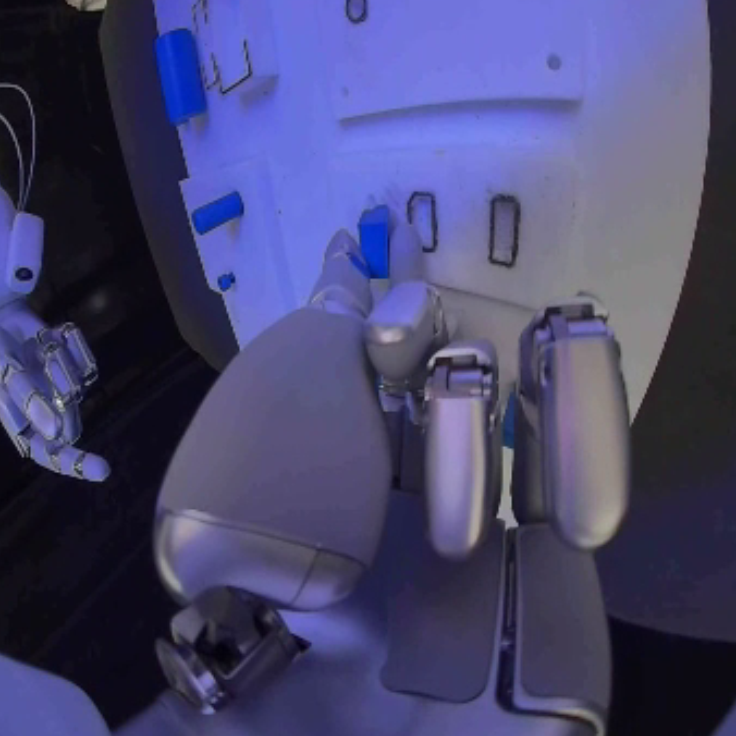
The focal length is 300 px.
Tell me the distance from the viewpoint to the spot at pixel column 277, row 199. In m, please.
Roughly 0.188 m.

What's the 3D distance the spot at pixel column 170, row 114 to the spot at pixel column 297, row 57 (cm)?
Roughly 12.5 cm.

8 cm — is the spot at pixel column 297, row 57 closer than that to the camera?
No.

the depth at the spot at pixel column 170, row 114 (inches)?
Roughly 6.4 in.

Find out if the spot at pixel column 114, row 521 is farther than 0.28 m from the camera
Yes.

